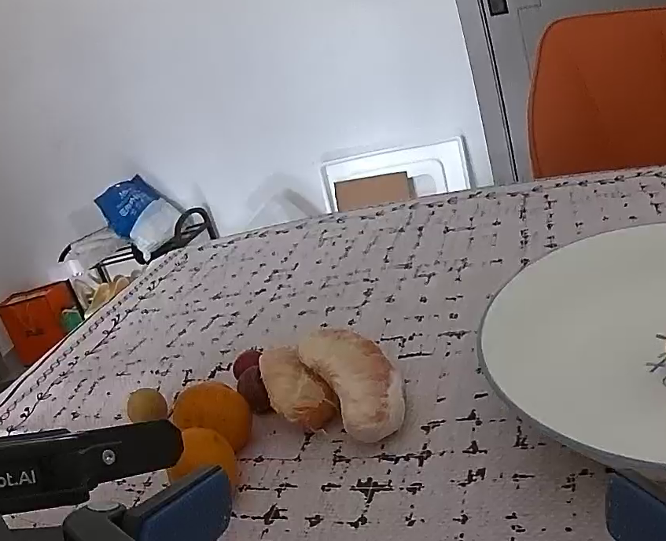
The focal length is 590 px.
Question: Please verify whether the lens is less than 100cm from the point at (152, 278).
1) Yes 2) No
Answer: 1)

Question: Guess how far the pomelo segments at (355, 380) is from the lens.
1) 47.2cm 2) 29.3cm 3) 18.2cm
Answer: 2)

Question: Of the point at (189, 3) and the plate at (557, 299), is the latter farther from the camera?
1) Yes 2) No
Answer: 2)

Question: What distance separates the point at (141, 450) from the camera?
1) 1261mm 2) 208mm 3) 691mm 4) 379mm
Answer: 2)

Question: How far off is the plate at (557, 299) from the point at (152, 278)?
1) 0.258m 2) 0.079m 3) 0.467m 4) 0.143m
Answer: 3)

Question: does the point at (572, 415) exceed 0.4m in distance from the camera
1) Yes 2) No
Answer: 2)

